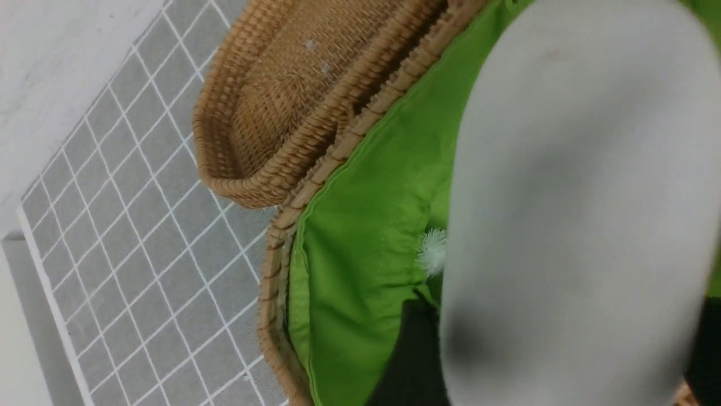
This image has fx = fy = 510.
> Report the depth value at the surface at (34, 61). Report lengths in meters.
The distance from the camera to the surface at (34, 61) is 0.467 m.
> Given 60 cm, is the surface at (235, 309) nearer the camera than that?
yep
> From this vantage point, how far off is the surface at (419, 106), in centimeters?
Along the camera's viewing axis, the surface at (419, 106) is 22.5 cm out.
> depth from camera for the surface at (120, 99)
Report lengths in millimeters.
From where the picture was taken, the surface at (120, 99) is about 518 mm away.
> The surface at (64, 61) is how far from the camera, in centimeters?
Seen from the camera, the surface at (64, 61) lies at a depth of 48.5 cm.
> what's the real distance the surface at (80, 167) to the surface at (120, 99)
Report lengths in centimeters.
In the real scene, the surface at (80, 167) and the surface at (120, 99) are separated by 9.2 cm, point to point.
